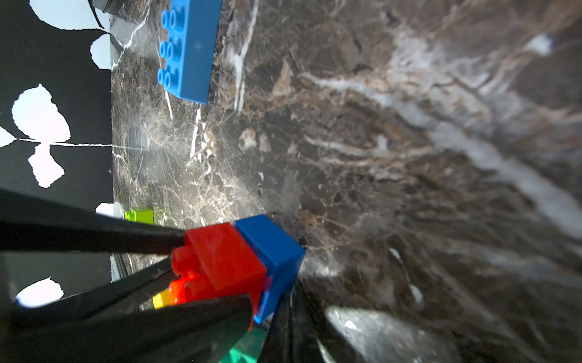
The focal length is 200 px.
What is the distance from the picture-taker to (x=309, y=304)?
0.308 feet

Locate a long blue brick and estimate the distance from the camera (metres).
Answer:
(188, 47), 0.126 metres

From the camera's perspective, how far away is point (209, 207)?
0.15 m

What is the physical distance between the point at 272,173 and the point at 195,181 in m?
0.10

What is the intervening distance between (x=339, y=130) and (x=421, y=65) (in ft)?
0.10

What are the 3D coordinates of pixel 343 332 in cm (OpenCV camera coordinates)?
(2.3, 5.5, 8.2)

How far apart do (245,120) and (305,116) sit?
1.71 inches

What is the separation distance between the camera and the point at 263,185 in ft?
0.36

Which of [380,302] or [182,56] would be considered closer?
[380,302]

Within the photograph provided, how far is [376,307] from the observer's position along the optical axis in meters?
0.07

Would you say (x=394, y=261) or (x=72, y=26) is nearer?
(x=394, y=261)

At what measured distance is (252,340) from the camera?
0.342 ft

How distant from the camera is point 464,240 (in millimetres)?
55

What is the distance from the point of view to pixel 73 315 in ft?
0.24

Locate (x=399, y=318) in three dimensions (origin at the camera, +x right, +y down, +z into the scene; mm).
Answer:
(37, 41, 67)

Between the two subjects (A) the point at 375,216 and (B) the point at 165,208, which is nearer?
(A) the point at 375,216

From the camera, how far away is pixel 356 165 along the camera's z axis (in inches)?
2.94
